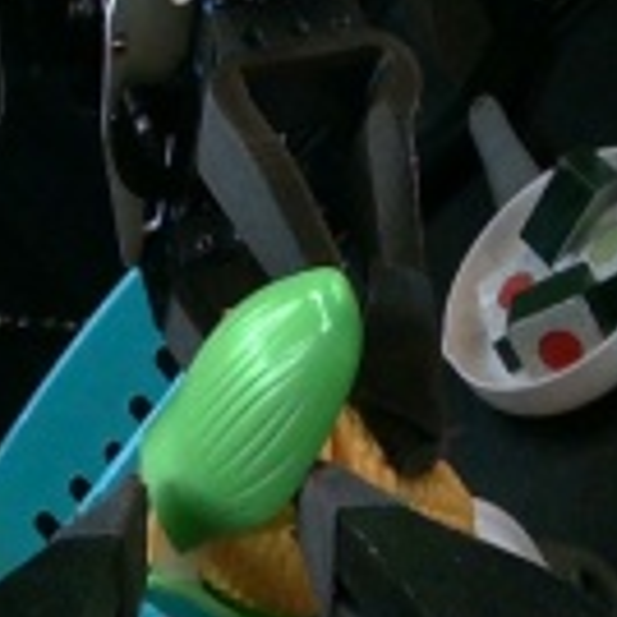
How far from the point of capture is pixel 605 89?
0.47 meters

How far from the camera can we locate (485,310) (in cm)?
40.9

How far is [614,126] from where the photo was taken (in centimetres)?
44.3

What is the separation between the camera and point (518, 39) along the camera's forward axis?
20.98 inches

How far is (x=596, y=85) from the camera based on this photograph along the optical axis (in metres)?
0.47

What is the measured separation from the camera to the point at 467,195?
0.51 meters

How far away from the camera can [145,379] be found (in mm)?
506

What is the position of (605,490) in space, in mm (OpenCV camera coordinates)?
(124, 58, 320)

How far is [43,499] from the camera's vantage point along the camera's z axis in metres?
0.49

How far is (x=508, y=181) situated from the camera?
17.22 inches
